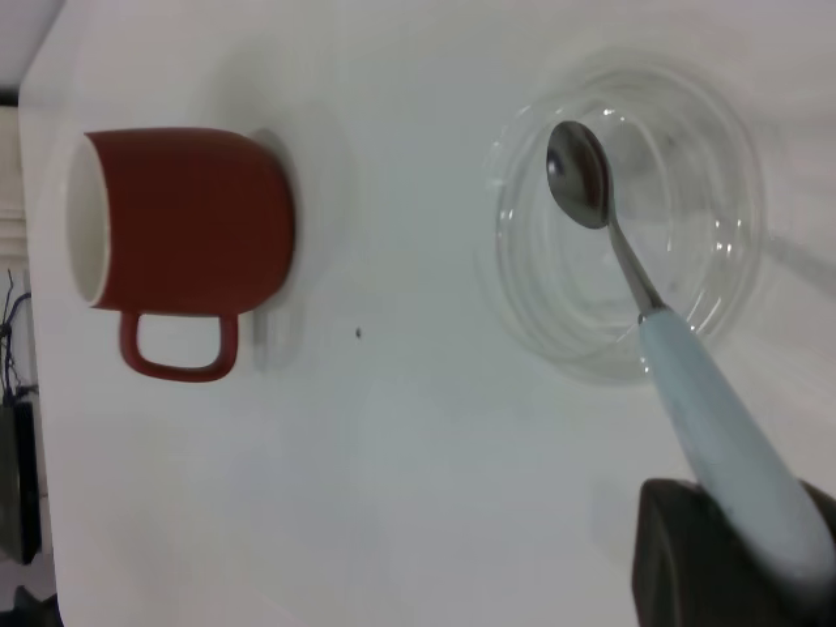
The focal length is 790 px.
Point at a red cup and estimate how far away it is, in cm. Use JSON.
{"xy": [180, 212], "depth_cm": 35.0}
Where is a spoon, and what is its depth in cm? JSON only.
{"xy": [771, 512], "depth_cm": 10.3}
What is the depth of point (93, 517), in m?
0.73
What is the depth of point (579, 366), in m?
0.25
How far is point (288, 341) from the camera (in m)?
0.40
